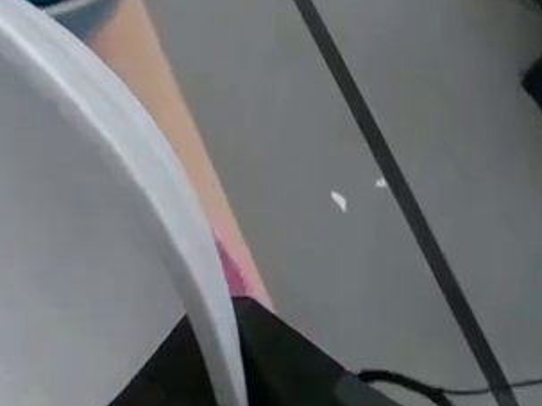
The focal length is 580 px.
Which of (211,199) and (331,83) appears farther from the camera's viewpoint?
(331,83)

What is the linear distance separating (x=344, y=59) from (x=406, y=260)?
2.196ft

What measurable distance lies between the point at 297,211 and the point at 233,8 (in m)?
0.678

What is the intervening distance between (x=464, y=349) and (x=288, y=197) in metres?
0.648

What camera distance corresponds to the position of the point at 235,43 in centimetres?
176.7

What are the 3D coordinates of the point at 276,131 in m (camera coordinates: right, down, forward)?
(0.007, -0.206, 1.718)

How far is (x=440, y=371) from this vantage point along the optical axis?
1.662 metres

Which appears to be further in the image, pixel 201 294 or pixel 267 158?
pixel 267 158

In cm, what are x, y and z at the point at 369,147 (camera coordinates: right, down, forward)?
(28.6, -16.6, 185.4)

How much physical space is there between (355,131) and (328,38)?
33.2 cm

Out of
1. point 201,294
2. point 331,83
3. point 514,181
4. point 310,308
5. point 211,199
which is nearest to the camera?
point 201,294

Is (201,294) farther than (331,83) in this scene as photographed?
No

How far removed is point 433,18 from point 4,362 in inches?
90.02

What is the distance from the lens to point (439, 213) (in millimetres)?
1878

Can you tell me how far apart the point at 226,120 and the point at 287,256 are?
0.418m

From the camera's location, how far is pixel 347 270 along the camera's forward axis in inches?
64.89

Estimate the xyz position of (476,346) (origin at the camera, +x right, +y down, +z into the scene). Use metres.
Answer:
(0.569, 0.408, 1.761)

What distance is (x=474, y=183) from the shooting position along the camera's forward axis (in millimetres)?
1997

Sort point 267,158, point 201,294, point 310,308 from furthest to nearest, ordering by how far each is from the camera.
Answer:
1. point 267,158
2. point 310,308
3. point 201,294

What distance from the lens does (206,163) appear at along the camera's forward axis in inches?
14.83

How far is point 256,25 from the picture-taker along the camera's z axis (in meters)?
1.833

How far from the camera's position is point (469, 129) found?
2.080m

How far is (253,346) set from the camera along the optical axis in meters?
0.083
